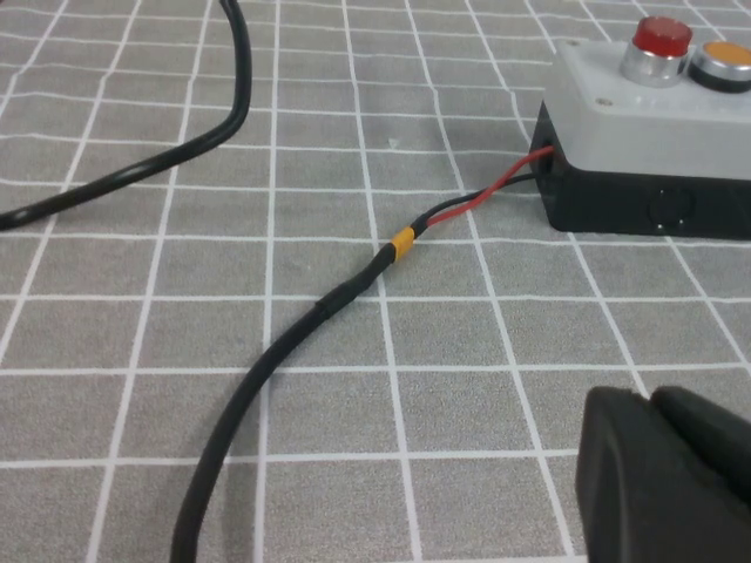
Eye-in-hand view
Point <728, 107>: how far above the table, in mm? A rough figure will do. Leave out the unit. 66
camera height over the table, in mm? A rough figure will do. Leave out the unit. 207
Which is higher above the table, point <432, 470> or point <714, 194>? point <714, 194>
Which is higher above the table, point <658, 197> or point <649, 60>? point <649, 60>
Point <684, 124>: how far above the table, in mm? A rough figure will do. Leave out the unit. 61
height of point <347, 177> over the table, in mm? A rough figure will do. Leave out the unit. 0
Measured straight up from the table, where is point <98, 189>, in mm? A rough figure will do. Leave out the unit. 24
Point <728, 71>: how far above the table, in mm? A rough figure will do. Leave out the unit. 76
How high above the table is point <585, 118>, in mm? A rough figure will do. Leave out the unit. 59
